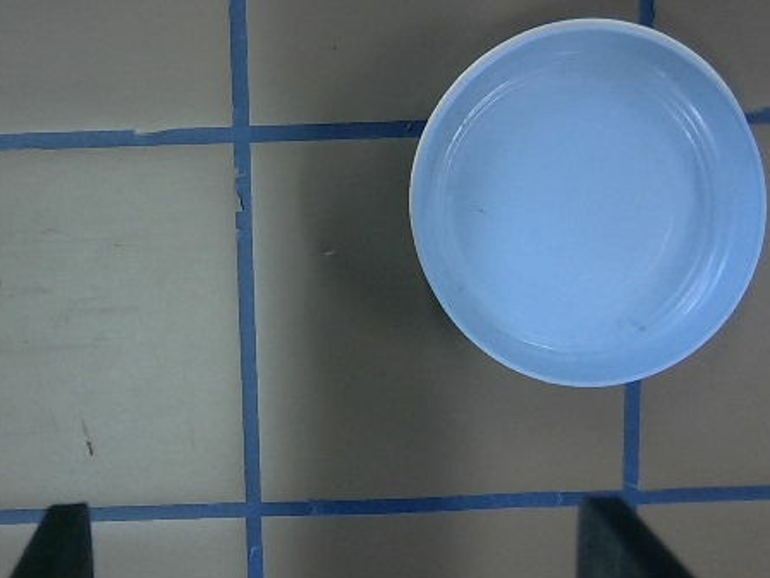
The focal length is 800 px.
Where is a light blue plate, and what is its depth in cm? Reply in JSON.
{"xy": [590, 203], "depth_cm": 47.2}
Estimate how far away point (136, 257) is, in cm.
48.5
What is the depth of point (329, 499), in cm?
50.5
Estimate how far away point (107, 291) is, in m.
0.488
